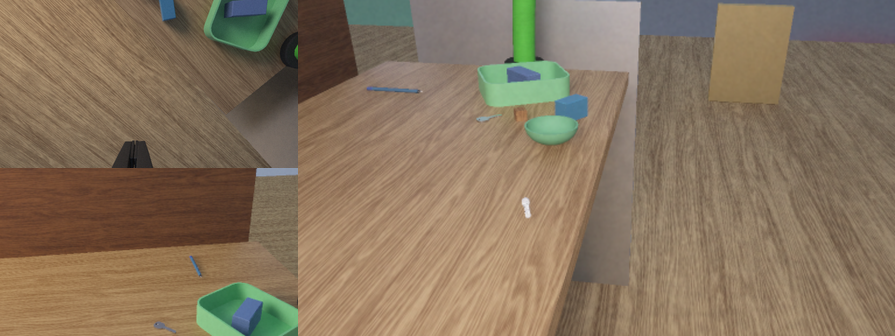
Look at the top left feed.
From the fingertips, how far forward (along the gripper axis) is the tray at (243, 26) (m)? approx. 0.306 m
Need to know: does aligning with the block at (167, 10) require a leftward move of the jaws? nope
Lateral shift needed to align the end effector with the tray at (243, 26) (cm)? 24.3 cm right
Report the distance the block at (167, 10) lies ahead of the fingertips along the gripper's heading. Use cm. approx. 27.9 cm
